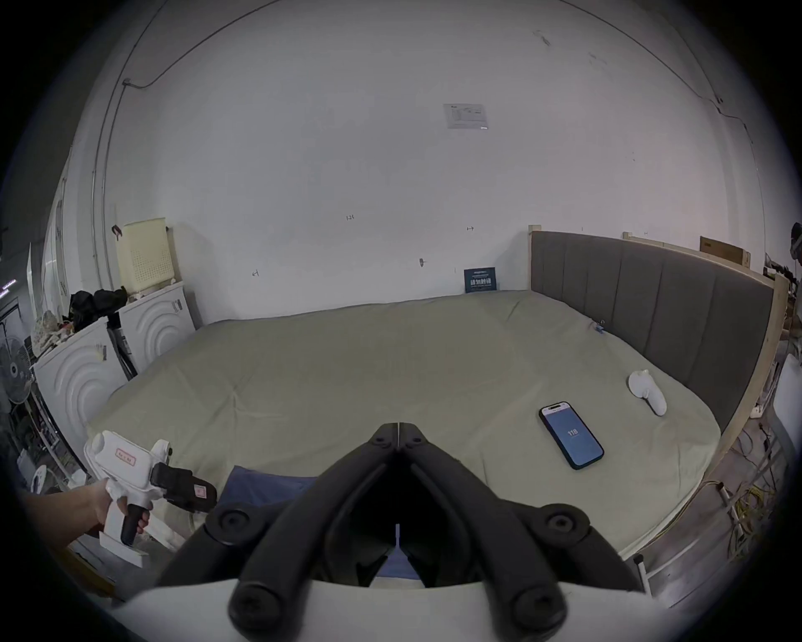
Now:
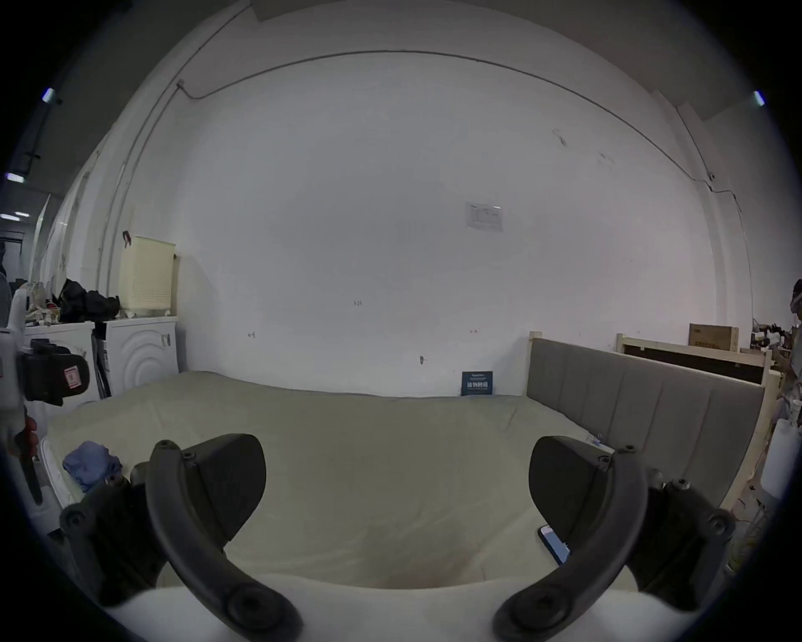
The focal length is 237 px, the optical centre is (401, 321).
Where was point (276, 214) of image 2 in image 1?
[254, 155]
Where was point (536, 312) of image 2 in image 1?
[533, 207]
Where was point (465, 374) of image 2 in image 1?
[467, 272]
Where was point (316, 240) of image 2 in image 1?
[298, 168]
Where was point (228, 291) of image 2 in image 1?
[224, 240]
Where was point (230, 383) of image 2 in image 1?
[244, 324]
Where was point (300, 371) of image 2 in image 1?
[306, 295]
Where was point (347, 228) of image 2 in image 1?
[326, 149]
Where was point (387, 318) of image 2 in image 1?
[380, 226]
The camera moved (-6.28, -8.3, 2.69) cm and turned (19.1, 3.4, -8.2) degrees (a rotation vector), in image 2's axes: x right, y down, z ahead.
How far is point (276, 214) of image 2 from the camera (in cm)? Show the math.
In image 1: (254, 155)
Lens distortion: too large to triangulate
Depth ≈ 118.7 cm
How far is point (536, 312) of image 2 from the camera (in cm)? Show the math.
In image 1: (533, 207)
Lens distortion: too large to triangulate
Depth ≈ 122.6 cm
